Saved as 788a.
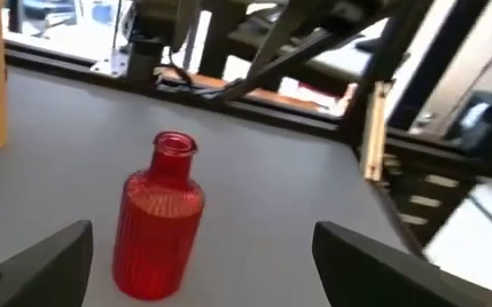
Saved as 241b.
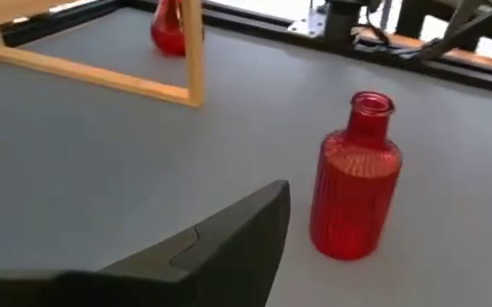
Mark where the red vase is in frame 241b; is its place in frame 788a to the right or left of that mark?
left
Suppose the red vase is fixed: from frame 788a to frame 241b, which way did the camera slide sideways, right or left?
left
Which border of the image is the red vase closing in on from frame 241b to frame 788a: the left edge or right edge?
left edge
